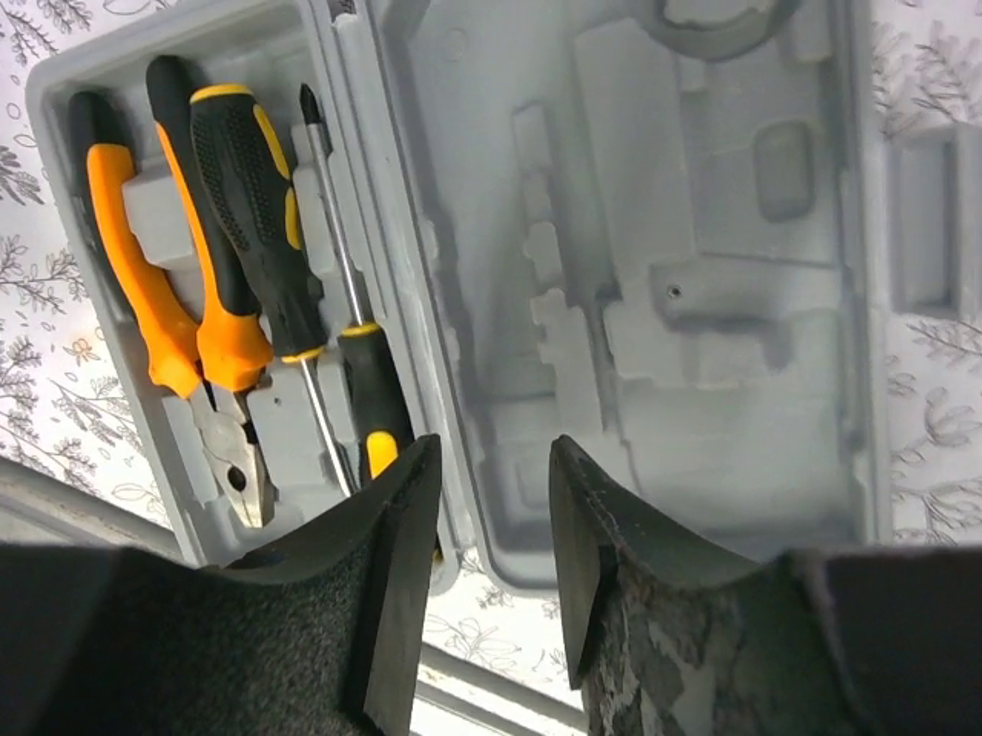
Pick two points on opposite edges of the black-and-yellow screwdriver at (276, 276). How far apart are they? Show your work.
Real span ≈ 13.6 cm
Endpoints: (219, 85), (339, 485)
Span in the image = sqrt((339 - 219)^2 + (485 - 85)^2) = 418 px
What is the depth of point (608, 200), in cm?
17.9
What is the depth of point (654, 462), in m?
0.198
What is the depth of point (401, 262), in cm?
18.7
